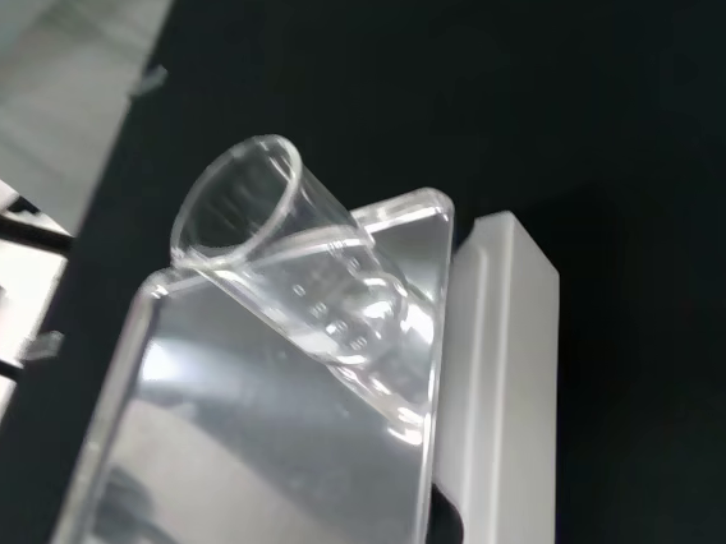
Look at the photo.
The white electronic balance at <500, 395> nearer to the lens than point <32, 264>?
yes

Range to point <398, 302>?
30.8 centimetres from the camera.

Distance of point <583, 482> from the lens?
It's 30.9 centimetres away.

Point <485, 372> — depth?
Its depth is about 29.0 centimetres.

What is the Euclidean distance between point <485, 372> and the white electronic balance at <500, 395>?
Around 1.1 centimetres, point to point.

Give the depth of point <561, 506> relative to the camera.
Estimated at 31.0 centimetres.

